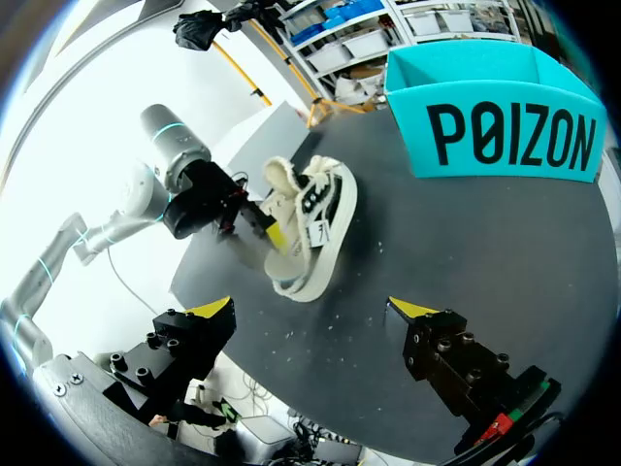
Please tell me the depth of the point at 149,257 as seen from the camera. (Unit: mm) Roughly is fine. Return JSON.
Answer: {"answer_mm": 1202}
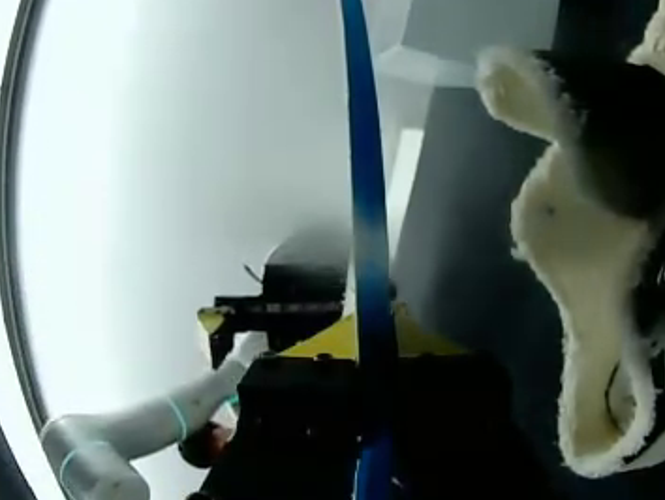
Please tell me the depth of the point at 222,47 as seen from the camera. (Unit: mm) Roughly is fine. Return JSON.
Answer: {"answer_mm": 1393}
